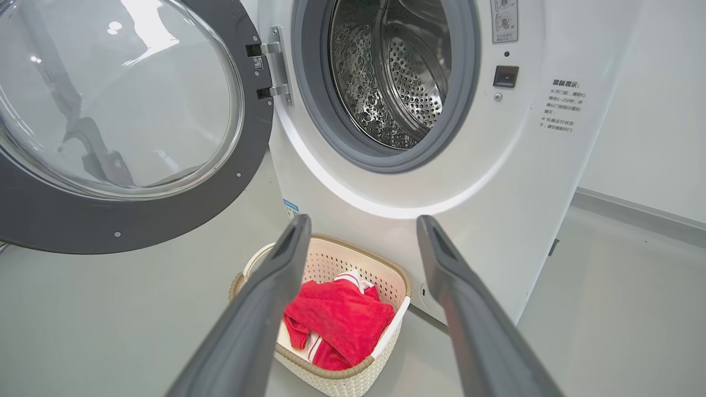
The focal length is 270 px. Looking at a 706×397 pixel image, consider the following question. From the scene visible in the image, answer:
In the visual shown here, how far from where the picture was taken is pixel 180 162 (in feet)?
1.311

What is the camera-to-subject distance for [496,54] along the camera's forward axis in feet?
0.868

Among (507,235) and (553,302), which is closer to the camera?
(507,235)

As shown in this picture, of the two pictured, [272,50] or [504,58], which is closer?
[504,58]

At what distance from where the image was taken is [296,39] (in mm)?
423

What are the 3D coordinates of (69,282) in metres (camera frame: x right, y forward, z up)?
(-0.748, 0.681, -0.166)

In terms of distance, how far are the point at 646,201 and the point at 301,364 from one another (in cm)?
88.3

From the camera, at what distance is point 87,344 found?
52.7 centimetres

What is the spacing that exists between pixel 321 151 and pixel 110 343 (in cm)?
57.3

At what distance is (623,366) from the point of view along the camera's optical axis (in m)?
0.428

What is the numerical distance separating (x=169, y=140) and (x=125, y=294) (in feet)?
1.591

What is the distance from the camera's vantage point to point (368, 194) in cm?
47.2

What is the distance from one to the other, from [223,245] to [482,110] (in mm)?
727

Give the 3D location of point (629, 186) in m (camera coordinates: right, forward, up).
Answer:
(0.697, 0.654, 0.083)

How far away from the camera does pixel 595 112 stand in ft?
0.738

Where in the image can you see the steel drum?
(394, 71)

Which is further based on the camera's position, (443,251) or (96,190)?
(96,190)

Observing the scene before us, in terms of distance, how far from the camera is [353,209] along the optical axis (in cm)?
49.0
